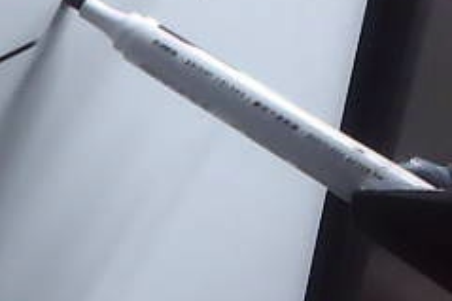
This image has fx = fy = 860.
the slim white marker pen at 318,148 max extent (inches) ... 4
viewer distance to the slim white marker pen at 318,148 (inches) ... 9
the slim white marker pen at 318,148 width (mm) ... 14
